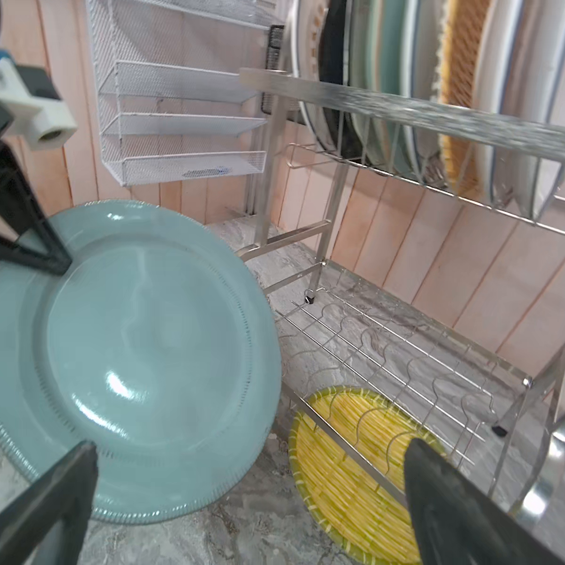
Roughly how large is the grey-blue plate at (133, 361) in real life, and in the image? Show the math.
Physical span ≈ 17.9 cm
Edges: (49, 276), (236, 483)
Apparent span = √((236 − 49)² + (483 − 276)²) = 279 px
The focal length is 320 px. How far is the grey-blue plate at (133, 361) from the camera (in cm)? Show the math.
Depth = focal length × physical span ÷ apparent span = 320 × 17.9 ÷ 279 = 20.5 cm
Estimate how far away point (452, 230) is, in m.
0.54
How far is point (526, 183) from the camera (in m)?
0.19
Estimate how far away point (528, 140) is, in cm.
14.4
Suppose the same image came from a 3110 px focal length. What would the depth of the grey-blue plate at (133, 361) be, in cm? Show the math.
Depth = focal length × physical span ÷ apparent span = 3110 × 17.9 ÷ 279 = 199.5 cm
